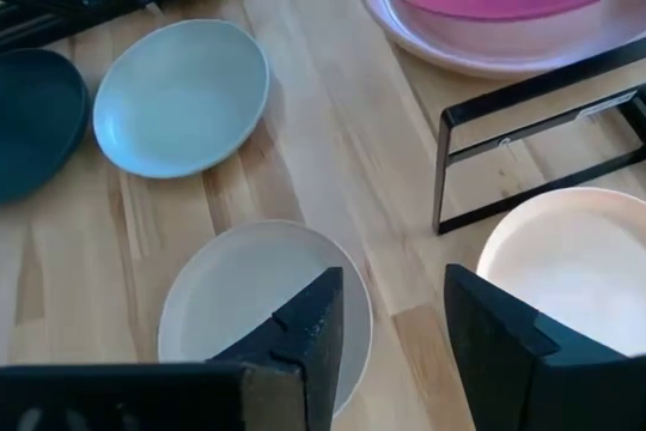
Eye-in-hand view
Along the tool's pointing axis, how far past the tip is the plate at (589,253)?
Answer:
The plate at (589,253) lies ahead of the gripper tips, along the gripper axis, by 20.2 cm.
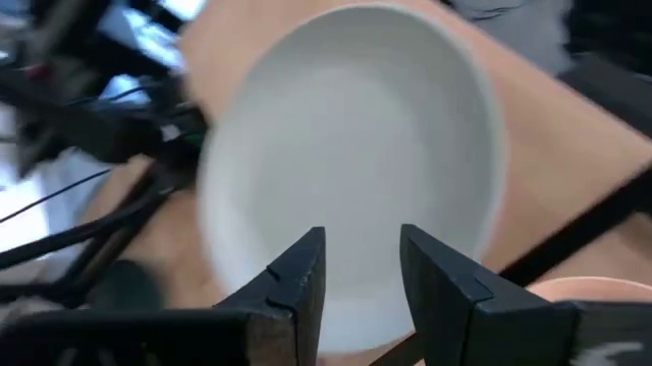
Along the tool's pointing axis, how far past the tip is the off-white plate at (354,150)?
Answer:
The off-white plate at (354,150) lies ahead of the gripper tips, along the gripper axis, by 11.7 cm.
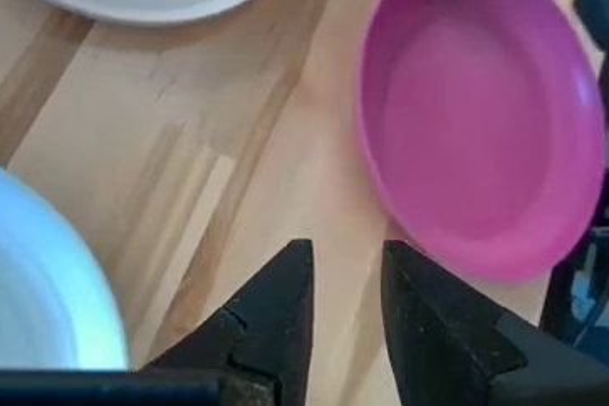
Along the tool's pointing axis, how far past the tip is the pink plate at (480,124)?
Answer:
The pink plate at (480,124) lies ahead of the gripper tips, along the gripper axis, by 24.1 cm.
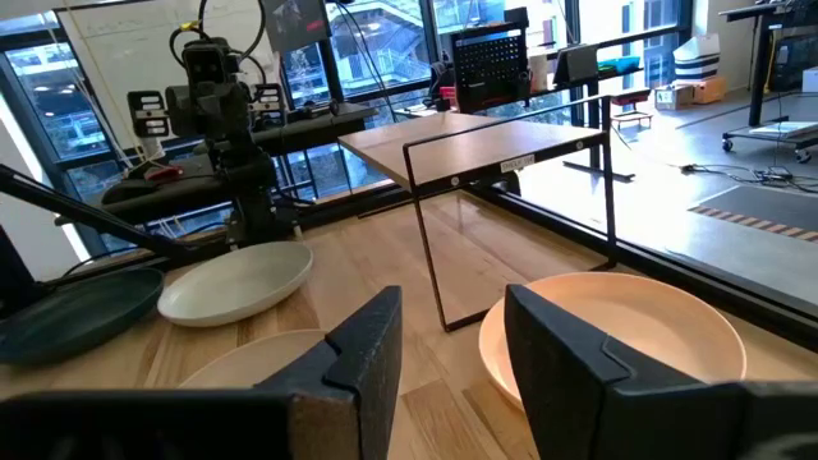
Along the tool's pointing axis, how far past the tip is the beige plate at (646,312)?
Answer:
The beige plate at (646,312) lies ahead of the gripper tips, along the gripper axis, by 21.8 cm.
